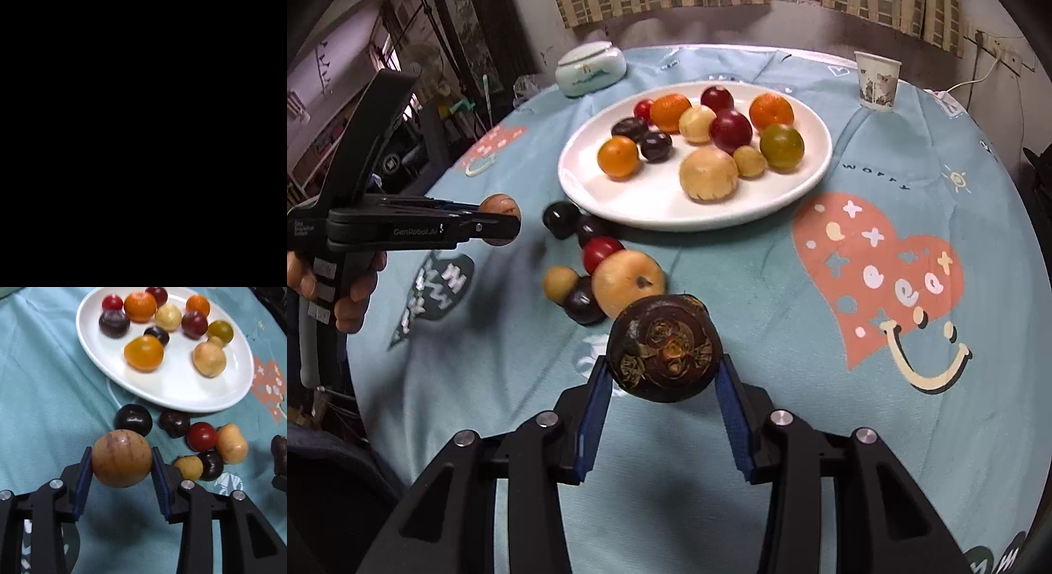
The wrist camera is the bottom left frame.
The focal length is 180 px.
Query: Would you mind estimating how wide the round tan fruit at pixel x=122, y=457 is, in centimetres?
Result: 3.7cm
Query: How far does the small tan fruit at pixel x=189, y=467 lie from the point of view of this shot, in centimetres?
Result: 14.5cm
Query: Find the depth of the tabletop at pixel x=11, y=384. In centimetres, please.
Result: 17.9cm
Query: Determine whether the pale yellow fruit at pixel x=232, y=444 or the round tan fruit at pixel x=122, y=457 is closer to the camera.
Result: The round tan fruit
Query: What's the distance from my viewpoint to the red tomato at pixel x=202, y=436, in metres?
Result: 0.156m
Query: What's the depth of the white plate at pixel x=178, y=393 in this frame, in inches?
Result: 7.5in
